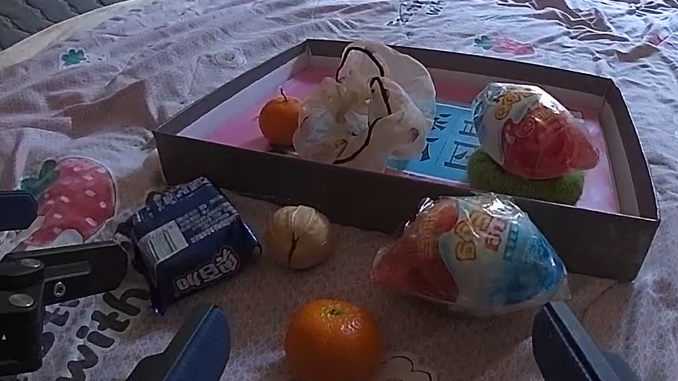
**Is the plastic bag at x=477, y=256 too wide to fit between the fingers when they open to 54 millimetres?
A: No
B: Yes**
B

**Select right or left: where is the plastic bag at x=477, y=256 relative to the dark blue snack packet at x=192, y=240 in the photo?
A: left
B: right**
B

